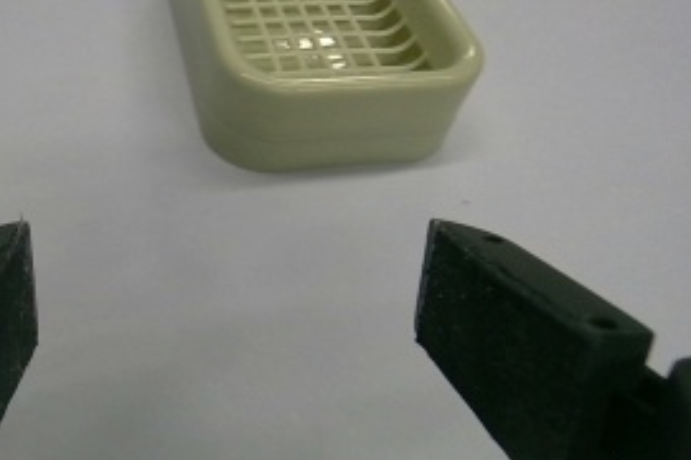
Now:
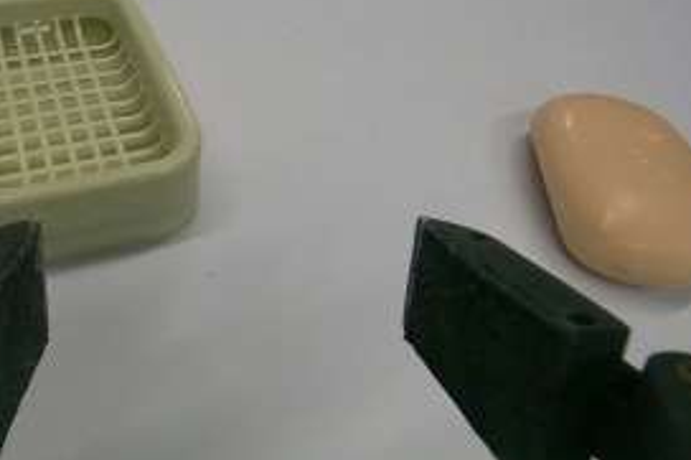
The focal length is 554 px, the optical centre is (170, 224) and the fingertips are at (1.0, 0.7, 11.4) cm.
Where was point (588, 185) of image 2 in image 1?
out of view
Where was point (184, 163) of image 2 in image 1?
[467, 76]
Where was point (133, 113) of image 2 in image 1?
[383, 28]
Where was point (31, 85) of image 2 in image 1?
out of view
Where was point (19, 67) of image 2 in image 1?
out of view
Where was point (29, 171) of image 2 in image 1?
[283, 71]
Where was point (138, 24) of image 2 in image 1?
out of view
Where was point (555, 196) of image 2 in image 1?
out of view
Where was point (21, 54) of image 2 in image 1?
out of view
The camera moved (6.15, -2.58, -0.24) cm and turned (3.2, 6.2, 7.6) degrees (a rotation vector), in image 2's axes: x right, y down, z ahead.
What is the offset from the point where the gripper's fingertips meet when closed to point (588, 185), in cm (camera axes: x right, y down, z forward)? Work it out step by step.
Same point in image 1: out of view, so can't triangulate
Estimated depth: about 19.8 cm
Right of the camera: about 15.1 cm
Down from the camera: about -1.4 cm
From the fingertips = (right, down, depth) - fingertips = (15.1, -1.4, 19.8) - (1.0, 0.7, 11.4) = (14.1, -2.1, 8.4) cm
Between the fingers? no
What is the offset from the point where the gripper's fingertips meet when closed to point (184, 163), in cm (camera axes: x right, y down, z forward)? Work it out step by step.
Same point in image 1: (467, 76)
Lens distortion: small
With the camera's turn undone = (467, 76) rotated by (-3.2, -6.2, -7.6) degrees = (372, 83)
Shift in x = 372 - 184 = 188 px
Pixels from centre = 372 - 170 = 202 px
Depth = (focal length * move right - pixels from centre * move ahead) / shift = (554 * 6.15 - 202 * (-0.24)) / 188 = (3407.1 - (-48.48)) / 188 = 3455.58 / 188 = 18.4 cm
Right of the camera = (x - centre x) * depth / focal length = (184 - 170) * 18.4 / 554 = 0.5 cm
Down from the camera = (y - centre y) * depth / focal length = (163 - 224) * 18.4 / 554 = -2.0 cm
From the fingertips = (right, down, depth) - fingertips = (0.5, -2.0, 18.4) - (1.0, 0.7, 11.4) = (-0.5, -2.7, 7.0) cm
Between the fingers? no
